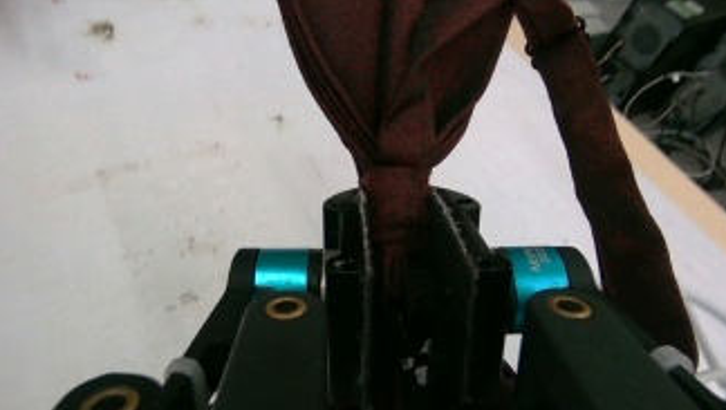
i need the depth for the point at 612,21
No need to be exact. 2057mm
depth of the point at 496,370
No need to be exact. 81mm
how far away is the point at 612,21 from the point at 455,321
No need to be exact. 2356mm
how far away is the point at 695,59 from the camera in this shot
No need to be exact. 1502mm
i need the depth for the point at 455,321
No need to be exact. 84mm
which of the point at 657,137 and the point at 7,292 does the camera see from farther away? The point at 657,137
